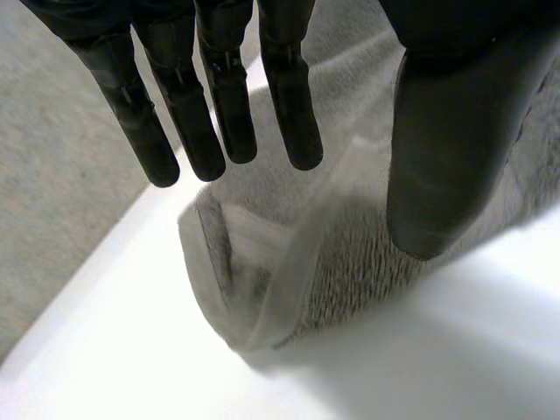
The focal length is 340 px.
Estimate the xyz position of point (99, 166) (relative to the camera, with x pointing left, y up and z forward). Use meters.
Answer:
(0.335, 0.085, 0.630)

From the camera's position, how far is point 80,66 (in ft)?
1.941

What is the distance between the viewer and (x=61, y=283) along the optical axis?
0.621m

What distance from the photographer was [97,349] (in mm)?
383

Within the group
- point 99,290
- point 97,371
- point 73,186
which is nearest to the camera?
point 97,371

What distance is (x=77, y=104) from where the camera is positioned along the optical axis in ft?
1.960

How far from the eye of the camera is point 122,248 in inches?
21.42

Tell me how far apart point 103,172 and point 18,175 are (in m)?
0.128

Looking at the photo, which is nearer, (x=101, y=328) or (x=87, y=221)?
(x=101, y=328)

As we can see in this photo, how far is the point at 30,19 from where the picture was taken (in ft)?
1.791

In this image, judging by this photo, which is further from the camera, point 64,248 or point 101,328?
point 64,248

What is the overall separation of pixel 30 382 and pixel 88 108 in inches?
17.30

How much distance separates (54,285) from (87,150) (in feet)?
0.829

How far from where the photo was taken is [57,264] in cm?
61.6

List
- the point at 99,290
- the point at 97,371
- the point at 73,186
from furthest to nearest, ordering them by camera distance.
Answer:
the point at 73,186, the point at 99,290, the point at 97,371

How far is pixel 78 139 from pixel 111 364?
0.430 metres

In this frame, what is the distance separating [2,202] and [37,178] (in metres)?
0.063

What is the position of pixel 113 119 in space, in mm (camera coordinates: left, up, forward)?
(310, 173, 632)

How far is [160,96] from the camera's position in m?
0.668

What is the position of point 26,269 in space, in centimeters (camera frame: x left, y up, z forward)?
(44.2, -9.9, 59.1)

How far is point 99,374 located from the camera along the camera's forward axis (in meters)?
0.348

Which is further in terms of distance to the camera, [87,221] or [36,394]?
[87,221]

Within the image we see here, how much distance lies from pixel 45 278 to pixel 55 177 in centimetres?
18.3
